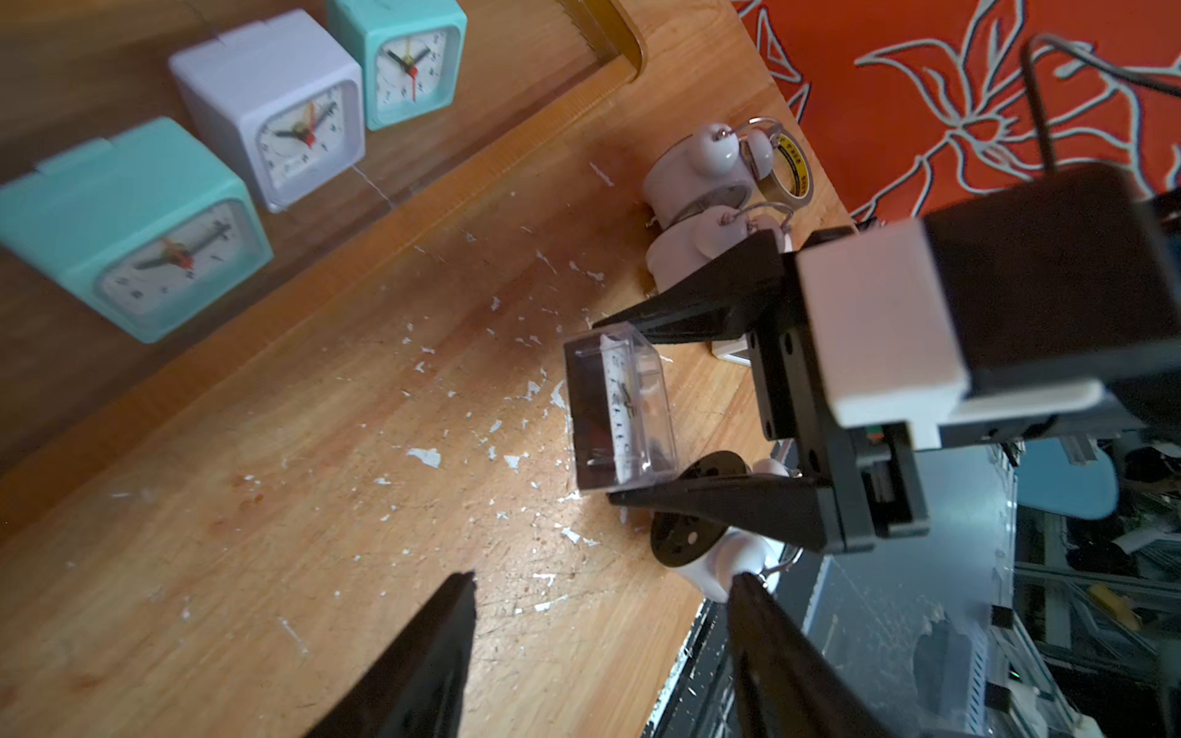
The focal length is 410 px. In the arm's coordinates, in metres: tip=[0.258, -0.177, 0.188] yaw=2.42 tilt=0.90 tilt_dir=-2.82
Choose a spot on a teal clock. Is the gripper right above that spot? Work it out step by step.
Teal clock: at (129, 219)
Where the gripper would land: (434, 526)
Error right in the image ≈ -0.122 m
Error up in the image ≈ 0.099 m
Image right, in the arm's axes = (cos(yaw), sin(yaw)) = (cos(2.42), sin(2.42)) = (-0.751, 0.661)
Image up, in the arm's axes = (-sin(yaw), cos(yaw)) = (-0.661, -0.751)
Move = error right × image right + error up × image up = -0.122 × (-0.751, 0.661) + 0.099 × (-0.661, -0.751) = (0.026, -0.155) m
New position = tip + move = (0.258, -0.177) + (0.026, -0.155) = (0.284, -0.332) m
Distance to move = √(0.026² + (-0.155)²) = 0.157 m
Lined up (within 0.02 m)? 0.157 ≥ 0.02, so no
